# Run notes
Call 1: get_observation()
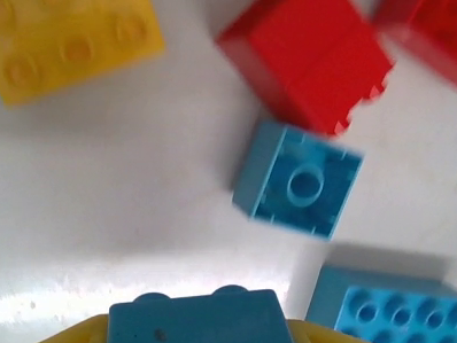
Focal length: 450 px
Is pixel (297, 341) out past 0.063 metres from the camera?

Yes

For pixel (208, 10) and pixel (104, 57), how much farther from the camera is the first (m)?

0.025 metres

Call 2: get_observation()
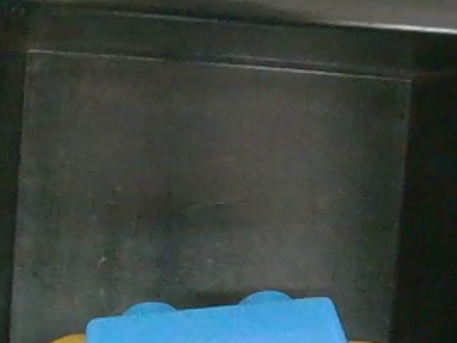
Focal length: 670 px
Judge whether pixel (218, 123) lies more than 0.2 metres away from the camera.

No

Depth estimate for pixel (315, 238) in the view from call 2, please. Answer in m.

0.172 metres

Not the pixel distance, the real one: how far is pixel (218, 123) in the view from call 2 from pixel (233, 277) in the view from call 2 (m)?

0.039 metres

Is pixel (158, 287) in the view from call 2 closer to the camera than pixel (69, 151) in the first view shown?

No

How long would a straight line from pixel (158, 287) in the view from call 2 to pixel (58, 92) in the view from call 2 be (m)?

0.055 metres

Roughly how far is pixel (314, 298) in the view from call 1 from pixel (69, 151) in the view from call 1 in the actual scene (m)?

0.113 metres

